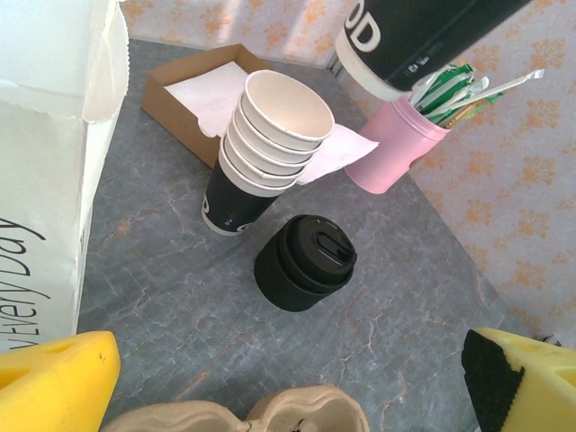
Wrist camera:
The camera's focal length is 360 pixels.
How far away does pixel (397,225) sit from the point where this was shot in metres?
0.595 m
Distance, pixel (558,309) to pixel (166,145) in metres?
0.697 m
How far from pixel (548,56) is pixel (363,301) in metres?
0.509 m
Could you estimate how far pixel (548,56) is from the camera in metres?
0.572 m
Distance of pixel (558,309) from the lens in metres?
0.612 m
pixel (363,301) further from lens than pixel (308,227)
yes
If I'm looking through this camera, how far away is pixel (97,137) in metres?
0.088 m
